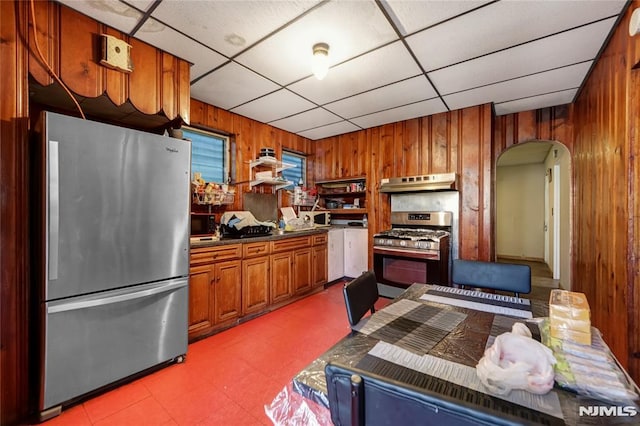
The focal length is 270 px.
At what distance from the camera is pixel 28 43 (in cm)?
160

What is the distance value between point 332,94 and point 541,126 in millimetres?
2798

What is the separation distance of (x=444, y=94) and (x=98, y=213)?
11.2 feet

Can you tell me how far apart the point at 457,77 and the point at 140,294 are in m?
3.33

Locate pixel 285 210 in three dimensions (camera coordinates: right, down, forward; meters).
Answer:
(-0.54, -0.04, 4.22)

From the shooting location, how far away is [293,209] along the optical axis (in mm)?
4496

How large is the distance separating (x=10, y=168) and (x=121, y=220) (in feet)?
1.96

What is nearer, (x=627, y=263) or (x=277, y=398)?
(x=277, y=398)

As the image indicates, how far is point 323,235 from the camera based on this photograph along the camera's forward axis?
399 centimetres

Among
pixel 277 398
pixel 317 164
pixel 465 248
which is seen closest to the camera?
pixel 277 398

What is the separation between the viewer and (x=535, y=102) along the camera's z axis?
3.25m

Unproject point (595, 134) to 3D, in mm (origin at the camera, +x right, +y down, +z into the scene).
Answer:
(2506, -714, 2430)

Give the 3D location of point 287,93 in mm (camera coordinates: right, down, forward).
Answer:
(-367, -1350, 3018)

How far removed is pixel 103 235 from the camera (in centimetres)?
174

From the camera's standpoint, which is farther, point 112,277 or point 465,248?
point 465,248

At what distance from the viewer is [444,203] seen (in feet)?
11.9

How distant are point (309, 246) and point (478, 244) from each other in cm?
217

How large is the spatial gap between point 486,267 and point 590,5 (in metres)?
1.81

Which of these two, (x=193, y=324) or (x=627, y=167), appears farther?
(x=193, y=324)

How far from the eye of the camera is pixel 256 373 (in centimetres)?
200

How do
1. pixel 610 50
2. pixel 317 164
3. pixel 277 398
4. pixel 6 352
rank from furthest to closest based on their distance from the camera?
pixel 317 164
pixel 610 50
pixel 6 352
pixel 277 398

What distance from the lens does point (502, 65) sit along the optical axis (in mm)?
2412

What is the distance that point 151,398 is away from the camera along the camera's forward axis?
174 centimetres
